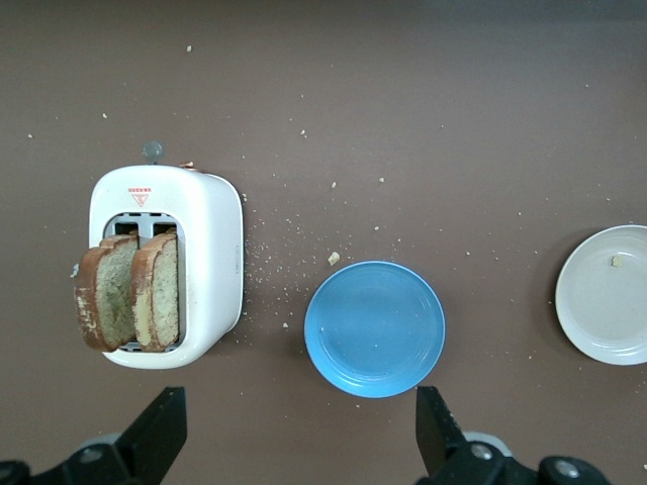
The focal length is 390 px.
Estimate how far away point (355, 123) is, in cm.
54.9
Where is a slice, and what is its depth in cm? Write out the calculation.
Position in the image: (102, 292)
Opposite edges: (104, 351), (106, 237)
Size in pixels = √((106 − 104)² + (351 − 237)²) = 114 px
True size ≈ 10.6 cm
Distance = focal length × true size / size in pixels = 390 × 10.6 / 114 = 36.3 cm
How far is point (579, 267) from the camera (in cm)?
54.4
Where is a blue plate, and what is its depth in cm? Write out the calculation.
Position in the image: (374, 317)
Opposite edges: (326, 281), (423, 378)
Size in pixels = √((423 − 326)² + (378 − 281)²) = 137 px
True size ≈ 19.7 cm
Distance = focal length × true size / size in pixels = 390 × 19.7 / 137 = 56.1 cm
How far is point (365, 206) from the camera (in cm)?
55.9
